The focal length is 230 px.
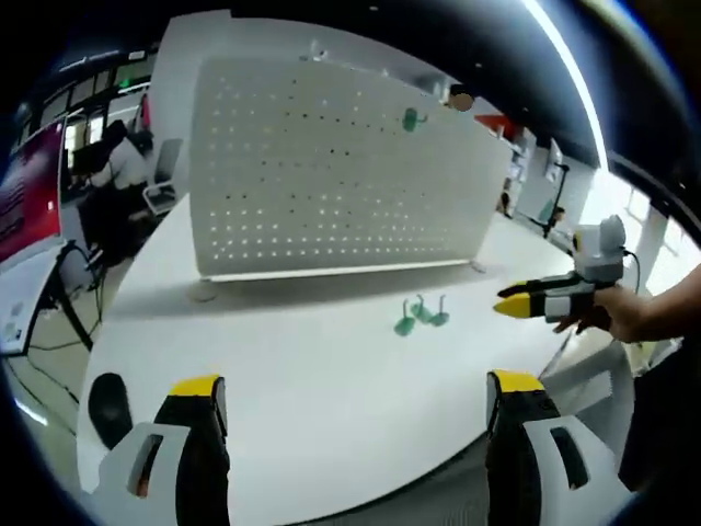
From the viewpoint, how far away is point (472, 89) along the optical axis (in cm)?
266.8

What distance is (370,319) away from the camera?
0.369 metres

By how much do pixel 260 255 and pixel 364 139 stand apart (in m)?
0.260

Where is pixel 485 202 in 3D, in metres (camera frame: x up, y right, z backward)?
(0.176, 0.352, -0.535)

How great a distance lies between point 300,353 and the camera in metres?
0.286

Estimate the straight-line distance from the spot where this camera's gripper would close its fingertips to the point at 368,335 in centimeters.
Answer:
21.9

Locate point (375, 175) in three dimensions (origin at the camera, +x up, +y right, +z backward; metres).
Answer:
(0.159, 0.036, -0.380)

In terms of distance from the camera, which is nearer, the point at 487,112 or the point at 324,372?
the point at 324,372

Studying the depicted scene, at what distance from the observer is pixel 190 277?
0.356 m

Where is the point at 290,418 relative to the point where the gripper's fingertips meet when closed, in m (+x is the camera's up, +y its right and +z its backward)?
(-0.110, -0.065, -0.081)

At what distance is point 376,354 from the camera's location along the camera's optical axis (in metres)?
0.308

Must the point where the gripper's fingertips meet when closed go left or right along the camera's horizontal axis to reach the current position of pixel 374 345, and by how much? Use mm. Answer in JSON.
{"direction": "right", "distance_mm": 31}

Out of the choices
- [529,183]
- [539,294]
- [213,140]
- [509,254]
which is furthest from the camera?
[529,183]

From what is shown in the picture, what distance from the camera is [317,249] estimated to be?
41.7 cm

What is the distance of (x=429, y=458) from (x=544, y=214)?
2.335 m

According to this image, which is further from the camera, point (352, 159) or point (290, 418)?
point (352, 159)

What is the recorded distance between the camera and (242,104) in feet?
0.770

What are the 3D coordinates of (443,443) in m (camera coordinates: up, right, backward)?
(-0.202, 0.102, -0.198)

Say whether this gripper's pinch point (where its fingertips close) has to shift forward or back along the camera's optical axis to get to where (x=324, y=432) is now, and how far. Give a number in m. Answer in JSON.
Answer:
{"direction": "forward", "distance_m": 0.075}

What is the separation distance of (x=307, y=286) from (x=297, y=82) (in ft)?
1.111

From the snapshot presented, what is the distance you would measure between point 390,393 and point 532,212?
4638 millimetres

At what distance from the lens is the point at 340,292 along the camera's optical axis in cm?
41.5

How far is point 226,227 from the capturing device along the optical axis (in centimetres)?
32.5

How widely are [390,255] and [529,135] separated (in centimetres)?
512.1

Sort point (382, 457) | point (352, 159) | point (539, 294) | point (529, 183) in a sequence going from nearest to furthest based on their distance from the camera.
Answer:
point (382, 457), point (539, 294), point (352, 159), point (529, 183)

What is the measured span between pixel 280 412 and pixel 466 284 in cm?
49.3

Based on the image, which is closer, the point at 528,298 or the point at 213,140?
the point at 528,298
